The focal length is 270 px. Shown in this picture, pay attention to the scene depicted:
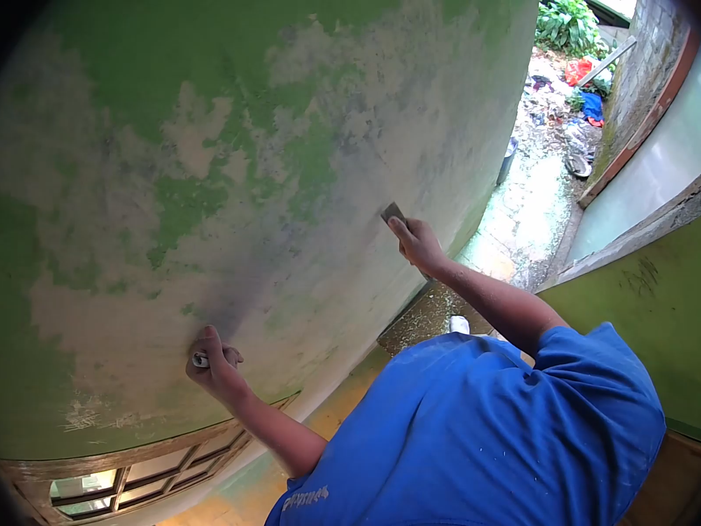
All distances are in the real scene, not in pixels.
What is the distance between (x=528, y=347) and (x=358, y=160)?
0.37 meters

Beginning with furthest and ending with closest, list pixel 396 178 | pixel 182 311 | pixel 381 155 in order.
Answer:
pixel 396 178 → pixel 381 155 → pixel 182 311

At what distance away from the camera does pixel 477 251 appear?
171.1 centimetres

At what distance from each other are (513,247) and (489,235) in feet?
0.64

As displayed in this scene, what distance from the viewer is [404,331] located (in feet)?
4.56

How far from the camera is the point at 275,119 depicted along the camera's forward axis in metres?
0.19

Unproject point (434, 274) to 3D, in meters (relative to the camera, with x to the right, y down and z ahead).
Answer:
(0.144, 0.018, 0.446)

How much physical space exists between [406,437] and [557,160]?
2405 millimetres

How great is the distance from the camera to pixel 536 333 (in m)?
0.32

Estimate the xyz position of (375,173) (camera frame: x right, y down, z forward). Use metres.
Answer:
(0.034, -0.126, 0.364)

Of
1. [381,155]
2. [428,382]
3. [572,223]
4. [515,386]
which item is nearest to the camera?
[515,386]

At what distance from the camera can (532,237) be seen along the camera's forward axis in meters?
1.62

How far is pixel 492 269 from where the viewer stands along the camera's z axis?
163.2 centimetres

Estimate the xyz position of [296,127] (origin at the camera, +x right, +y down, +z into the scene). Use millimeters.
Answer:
(-49, -121, 216)

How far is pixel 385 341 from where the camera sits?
1405mm

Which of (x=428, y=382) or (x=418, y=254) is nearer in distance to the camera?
(x=428, y=382)

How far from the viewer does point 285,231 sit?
12.05 inches

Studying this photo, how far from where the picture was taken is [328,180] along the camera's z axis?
301 mm

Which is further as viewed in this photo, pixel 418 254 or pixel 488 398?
pixel 418 254

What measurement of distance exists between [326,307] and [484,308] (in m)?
0.32

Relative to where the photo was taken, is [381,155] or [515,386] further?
[381,155]

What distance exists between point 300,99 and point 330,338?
0.67 meters

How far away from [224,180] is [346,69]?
14.9 centimetres
